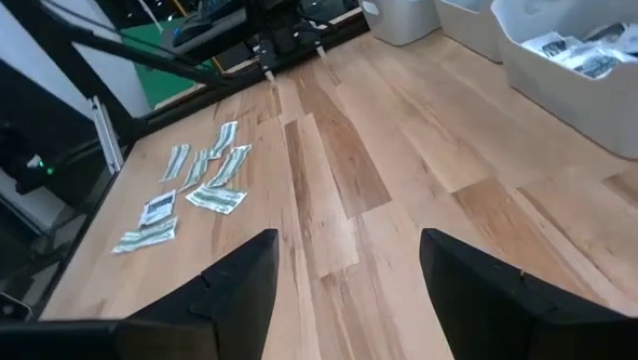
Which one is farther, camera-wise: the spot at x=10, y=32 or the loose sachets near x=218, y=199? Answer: the spot at x=10, y=32
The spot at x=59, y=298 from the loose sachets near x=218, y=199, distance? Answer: 21.0cm
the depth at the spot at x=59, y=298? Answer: 39.7cm
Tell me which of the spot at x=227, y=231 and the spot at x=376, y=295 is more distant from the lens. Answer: the spot at x=227, y=231
